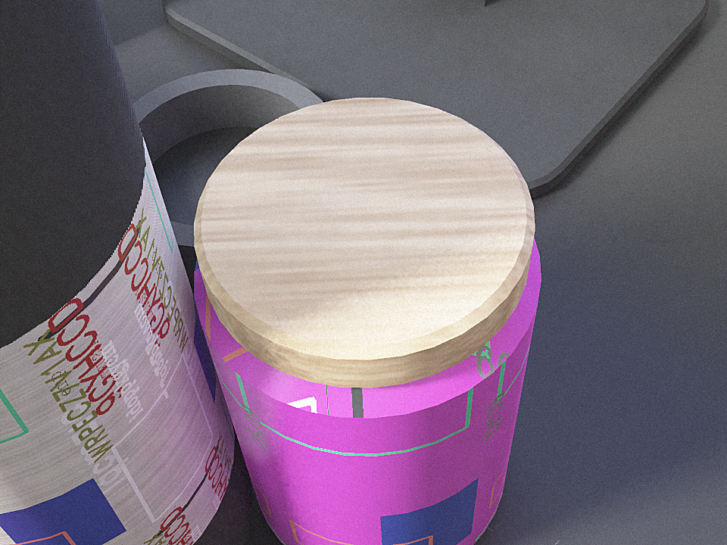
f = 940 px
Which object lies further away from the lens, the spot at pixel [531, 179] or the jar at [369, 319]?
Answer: The spot at pixel [531, 179]
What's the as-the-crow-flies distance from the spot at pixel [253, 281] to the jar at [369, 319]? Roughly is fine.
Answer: ~3cm
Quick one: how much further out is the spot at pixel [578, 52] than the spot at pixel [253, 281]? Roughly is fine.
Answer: ~22cm
